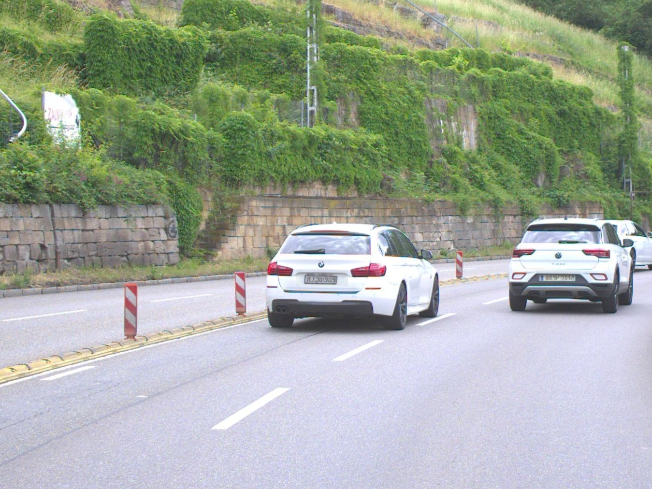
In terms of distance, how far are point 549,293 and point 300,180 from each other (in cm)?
2201

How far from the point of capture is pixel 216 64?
4859 cm

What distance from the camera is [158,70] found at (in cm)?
4607

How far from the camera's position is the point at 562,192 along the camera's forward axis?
65.9 meters

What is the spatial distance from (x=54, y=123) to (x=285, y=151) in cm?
1145

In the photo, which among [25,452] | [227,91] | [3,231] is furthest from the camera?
[227,91]

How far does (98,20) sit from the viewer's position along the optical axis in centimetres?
4819

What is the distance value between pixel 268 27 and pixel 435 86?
7842mm

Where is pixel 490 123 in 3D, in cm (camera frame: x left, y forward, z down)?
(-642, 6439, -466)

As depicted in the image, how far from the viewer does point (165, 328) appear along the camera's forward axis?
23.1 metres

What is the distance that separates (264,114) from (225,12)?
11.2 meters

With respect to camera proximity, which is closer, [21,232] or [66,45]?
[21,232]

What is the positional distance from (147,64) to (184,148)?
4.56 m

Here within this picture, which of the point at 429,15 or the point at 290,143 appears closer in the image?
the point at 290,143

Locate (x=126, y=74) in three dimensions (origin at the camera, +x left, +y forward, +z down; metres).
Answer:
(5.36, 44.68, -4.54)

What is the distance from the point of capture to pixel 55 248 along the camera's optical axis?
113ft

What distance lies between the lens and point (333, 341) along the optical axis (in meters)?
20.7

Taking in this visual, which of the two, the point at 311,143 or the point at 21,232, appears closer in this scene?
the point at 21,232

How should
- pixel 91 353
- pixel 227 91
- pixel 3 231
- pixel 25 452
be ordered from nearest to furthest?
pixel 25 452, pixel 91 353, pixel 3 231, pixel 227 91

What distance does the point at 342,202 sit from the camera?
49768mm

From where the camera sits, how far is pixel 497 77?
215 ft

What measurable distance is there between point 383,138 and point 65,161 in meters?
19.4

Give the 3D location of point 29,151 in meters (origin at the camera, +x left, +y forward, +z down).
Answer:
(6.07, 34.01, -1.90)
